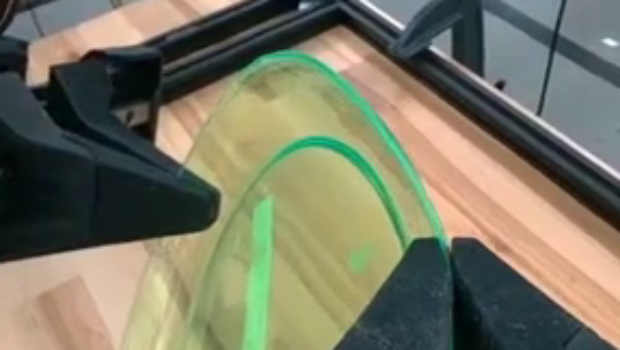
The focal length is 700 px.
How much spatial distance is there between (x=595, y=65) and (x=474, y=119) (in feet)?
5.285

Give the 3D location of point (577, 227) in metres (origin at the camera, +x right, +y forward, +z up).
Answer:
(0.174, 0.443, -0.035)

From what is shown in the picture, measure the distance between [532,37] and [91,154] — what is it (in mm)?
2061

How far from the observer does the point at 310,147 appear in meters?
0.174

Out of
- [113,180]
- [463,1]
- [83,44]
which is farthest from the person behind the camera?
[83,44]

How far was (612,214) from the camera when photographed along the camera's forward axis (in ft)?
1.437

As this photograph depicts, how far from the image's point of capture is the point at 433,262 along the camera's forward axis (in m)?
0.095

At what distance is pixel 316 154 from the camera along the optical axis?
0.566 feet

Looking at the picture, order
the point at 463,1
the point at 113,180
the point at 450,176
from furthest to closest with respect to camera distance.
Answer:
the point at 463,1 > the point at 450,176 > the point at 113,180

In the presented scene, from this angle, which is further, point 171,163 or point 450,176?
point 450,176

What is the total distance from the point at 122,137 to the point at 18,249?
0.149 feet

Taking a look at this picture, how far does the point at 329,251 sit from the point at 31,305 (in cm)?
35.7

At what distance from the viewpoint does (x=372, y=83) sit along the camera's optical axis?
1.920ft

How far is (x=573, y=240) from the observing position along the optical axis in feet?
1.431

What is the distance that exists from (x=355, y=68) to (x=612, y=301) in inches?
11.70

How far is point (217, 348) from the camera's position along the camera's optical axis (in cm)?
18.8

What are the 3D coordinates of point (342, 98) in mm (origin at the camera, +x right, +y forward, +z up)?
(8, 164, 18)

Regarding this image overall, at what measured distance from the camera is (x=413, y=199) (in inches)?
5.90

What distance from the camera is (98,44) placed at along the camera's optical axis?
0.686 m

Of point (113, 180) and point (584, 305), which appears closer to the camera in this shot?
point (113, 180)

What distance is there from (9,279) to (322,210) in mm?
380

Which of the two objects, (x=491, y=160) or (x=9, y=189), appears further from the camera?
(x=491, y=160)

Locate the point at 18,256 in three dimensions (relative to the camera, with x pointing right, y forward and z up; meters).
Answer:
(-0.088, 0.225, -0.024)
